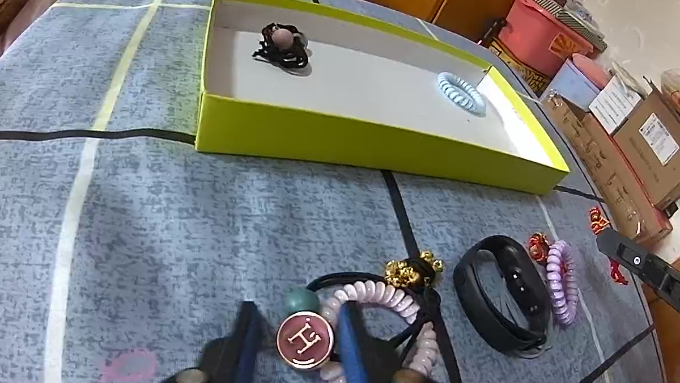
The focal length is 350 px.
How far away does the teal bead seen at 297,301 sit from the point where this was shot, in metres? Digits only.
0.127
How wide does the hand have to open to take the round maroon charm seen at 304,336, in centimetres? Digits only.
2.0
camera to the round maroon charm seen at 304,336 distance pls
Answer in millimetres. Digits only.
116
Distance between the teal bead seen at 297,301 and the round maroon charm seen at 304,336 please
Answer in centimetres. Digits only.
1.6
